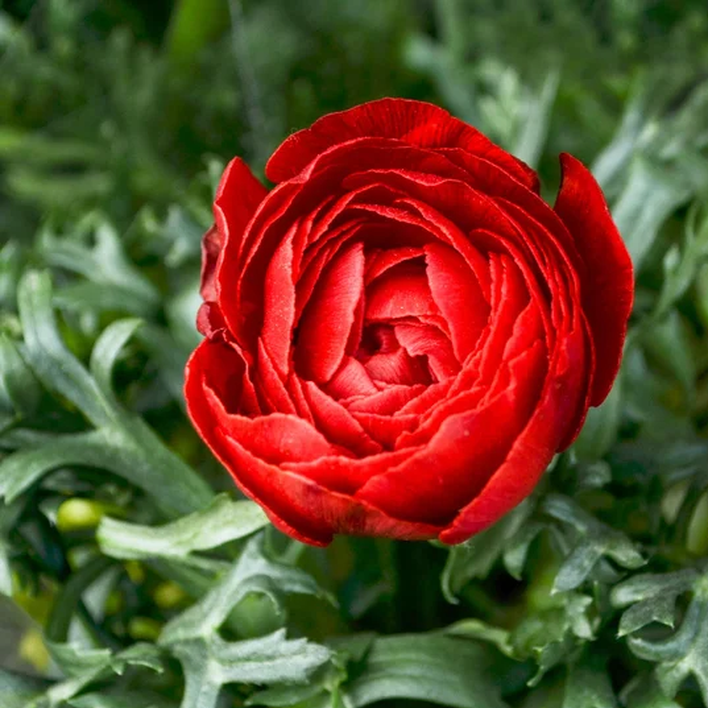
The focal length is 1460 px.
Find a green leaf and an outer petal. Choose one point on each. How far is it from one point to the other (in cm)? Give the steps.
Green leaf: at (100, 409), depth ≈ 22.4 cm
Outer petal: at (390, 125), depth ≈ 18.2 cm
Difference in the image plane ≈ 5.8 cm
Depth difference = 22.4 - 18.2 = 4.2 cm
Distance = √(difference in the image plane² + depth difference²) = √(5.8² + 4.2²) = 7.2 cm
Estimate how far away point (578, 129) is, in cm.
31.2
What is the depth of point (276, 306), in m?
0.180
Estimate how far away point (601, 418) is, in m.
0.225
